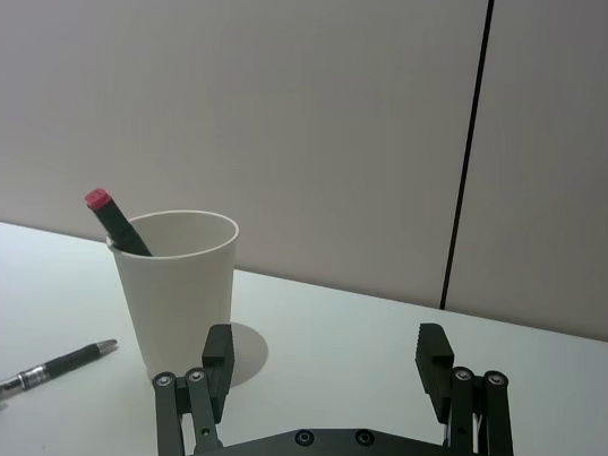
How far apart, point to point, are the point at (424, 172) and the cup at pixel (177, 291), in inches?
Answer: Roughly 9.5 inches.
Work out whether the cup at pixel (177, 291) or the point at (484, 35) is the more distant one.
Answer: The point at (484, 35).
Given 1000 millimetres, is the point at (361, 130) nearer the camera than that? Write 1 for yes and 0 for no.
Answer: 1
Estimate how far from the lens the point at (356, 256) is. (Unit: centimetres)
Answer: Roughly 45.6 centimetres.
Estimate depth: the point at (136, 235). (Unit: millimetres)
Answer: Roughly 279 millimetres.
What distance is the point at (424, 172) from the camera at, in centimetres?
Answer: Roughly 40.2 centimetres.
